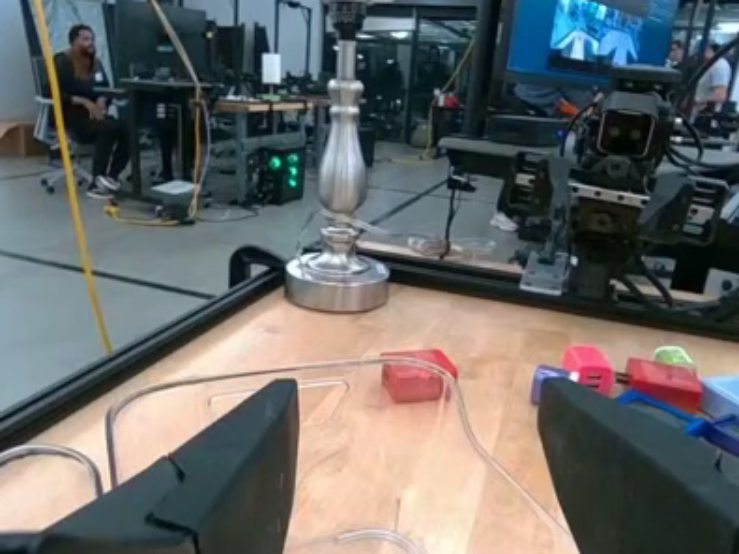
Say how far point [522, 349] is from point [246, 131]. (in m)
4.5
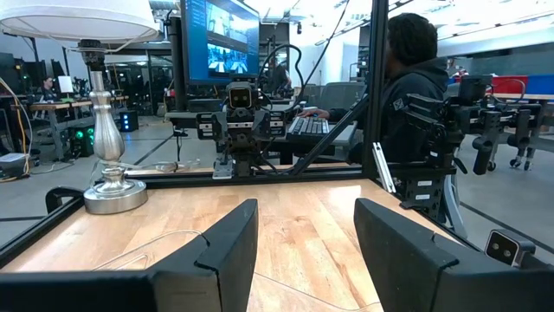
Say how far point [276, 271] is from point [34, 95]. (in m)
4.8
